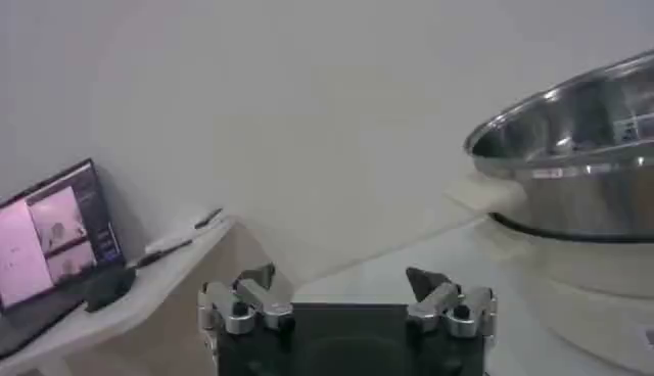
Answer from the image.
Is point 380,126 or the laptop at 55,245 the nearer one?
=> point 380,126
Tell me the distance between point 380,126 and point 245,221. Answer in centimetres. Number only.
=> 35.4
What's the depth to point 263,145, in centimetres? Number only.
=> 69.1
